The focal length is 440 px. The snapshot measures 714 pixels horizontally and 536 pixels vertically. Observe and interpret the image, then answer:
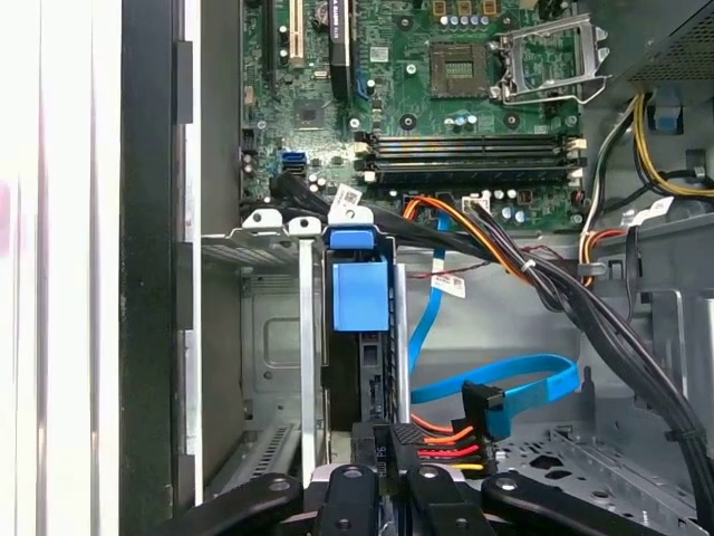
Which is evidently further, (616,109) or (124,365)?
(616,109)

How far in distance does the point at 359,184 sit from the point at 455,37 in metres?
0.131

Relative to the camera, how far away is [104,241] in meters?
0.330

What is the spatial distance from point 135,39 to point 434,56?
224 mm

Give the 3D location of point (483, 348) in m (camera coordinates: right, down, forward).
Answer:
(0.095, 0.055, 0.327)

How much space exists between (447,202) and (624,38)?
6.00 inches

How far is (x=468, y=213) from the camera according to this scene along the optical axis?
28.1 centimetres

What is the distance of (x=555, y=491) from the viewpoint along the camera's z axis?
105 mm

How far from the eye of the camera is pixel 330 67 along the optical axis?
257 mm

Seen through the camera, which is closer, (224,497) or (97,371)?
(224,497)

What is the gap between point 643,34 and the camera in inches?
10.24

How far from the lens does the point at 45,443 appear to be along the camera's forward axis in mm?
321

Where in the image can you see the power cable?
[446,441]

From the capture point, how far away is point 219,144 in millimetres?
244

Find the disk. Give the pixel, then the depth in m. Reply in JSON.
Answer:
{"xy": [359, 336], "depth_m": 0.173}

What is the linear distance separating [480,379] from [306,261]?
0.335 feet

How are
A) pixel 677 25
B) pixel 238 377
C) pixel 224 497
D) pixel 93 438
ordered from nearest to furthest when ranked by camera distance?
pixel 224 497, pixel 677 25, pixel 238 377, pixel 93 438

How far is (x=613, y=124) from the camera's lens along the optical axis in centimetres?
32.5

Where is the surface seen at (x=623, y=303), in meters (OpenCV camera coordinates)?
(0.155, 0.017, 0.254)
